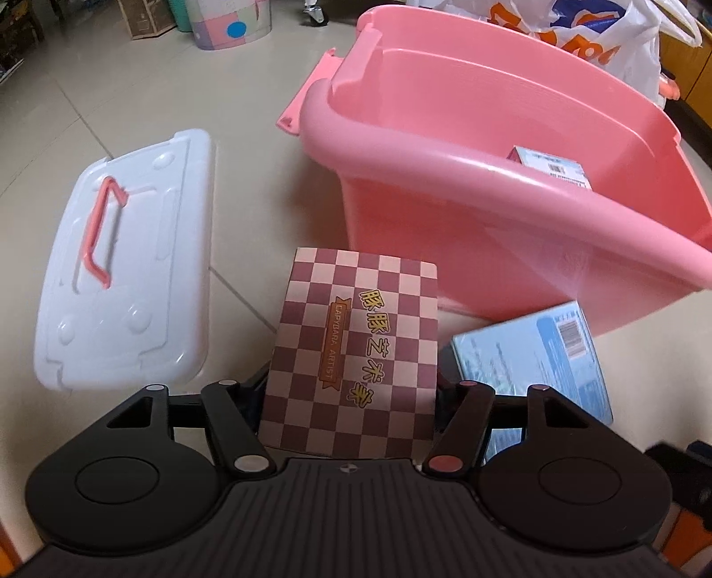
> Where in the image do you see a light blue box, and how far from the camera (in meters)?
<535, 356>, 0.159 m
> How far apart, point to point, are pixel <102, 288> and the pink-and-maroon checkered box seen at <357, 341>? Use meters.
0.253 m
